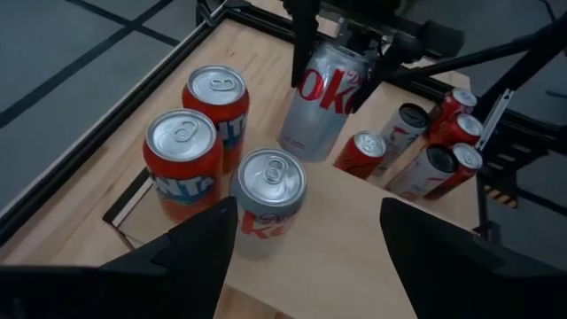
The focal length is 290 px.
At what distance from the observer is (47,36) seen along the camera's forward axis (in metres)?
1.692

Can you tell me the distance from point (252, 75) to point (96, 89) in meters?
1.319

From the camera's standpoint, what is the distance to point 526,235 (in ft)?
5.471

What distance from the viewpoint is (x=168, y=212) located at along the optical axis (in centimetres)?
28.8

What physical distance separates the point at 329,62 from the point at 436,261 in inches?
9.11

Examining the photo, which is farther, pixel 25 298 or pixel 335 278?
pixel 335 278

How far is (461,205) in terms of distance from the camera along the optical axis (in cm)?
59.2

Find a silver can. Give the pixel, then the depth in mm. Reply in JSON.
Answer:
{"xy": [321, 103], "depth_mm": 283}

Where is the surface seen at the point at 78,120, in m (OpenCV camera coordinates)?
(-1.046, -0.207, 1.434)

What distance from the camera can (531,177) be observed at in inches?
76.75

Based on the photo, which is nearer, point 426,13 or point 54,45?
point 54,45

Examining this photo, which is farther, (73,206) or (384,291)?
(73,206)

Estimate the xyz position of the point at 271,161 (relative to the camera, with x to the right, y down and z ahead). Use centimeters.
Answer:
(-1.1, 0.0, 23.2)

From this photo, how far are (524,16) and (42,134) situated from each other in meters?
4.664

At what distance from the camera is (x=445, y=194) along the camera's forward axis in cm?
55.8

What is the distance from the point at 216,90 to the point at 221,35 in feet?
1.787

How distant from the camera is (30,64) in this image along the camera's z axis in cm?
155.9

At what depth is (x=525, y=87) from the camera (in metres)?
2.539
